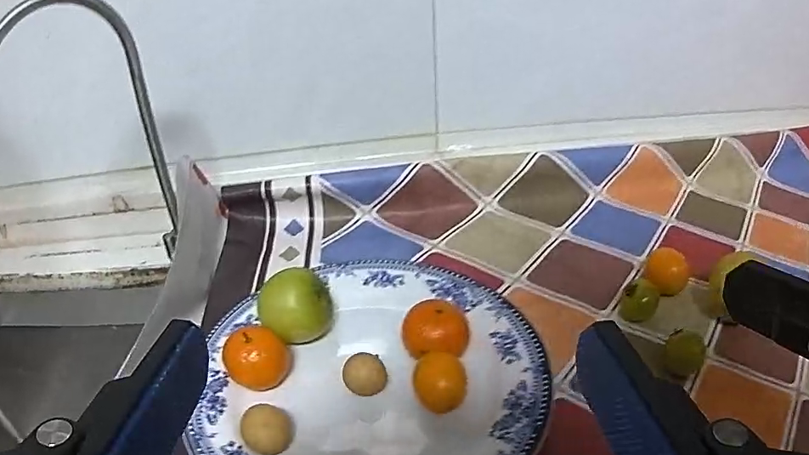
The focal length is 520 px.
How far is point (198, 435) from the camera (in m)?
0.252
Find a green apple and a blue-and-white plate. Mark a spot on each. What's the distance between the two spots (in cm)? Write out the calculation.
Green apple: at (296, 305), depth ≈ 31.1 cm
Blue-and-white plate: at (517, 423), depth ≈ 25.5 cm
Difference in the image plane ≈ 13.7 cm
Depth difference = 31.1 − 25.5 = 5.6 cm
Straight-line distance = √(difference in the image plane² + depth difference²) = √(13.7² + 5.6²) = 14.8 cm
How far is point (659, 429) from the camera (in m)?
0.071
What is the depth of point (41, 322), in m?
0.375
